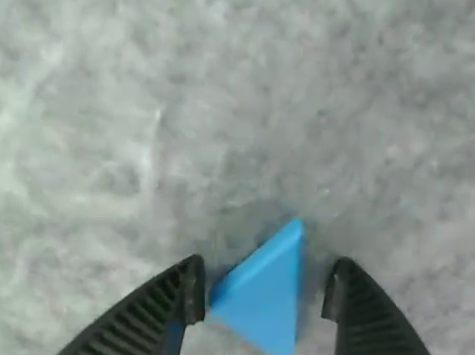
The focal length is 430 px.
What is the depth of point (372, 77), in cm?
9.7
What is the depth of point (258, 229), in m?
0.114
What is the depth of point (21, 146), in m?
0.106
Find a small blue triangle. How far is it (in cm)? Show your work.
Position in the image: (255, 298)
Endpoints: (216, 285), (299, 293)
Span in the image = sqrt((299 - 216)^2 + (293 - 285)^2) = 83 px
Actual span: about 2.3 cm
Depth = focal length * actual span / span in the image = 430 * 2.3 / 83 = 11.9 cm
